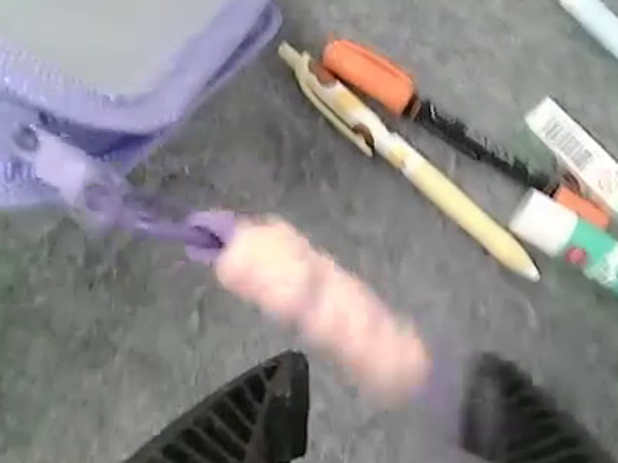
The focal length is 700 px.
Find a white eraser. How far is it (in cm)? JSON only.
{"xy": [581, 156], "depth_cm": 29.2}
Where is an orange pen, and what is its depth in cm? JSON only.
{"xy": [398, 93], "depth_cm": 29.5}
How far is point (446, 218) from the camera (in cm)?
29.8
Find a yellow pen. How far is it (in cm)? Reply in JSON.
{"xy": [427, 191], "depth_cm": 29.2}
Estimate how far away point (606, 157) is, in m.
0.293
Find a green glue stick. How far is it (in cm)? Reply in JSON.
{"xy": [607, 261], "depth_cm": 28.4}
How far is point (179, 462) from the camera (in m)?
0.099
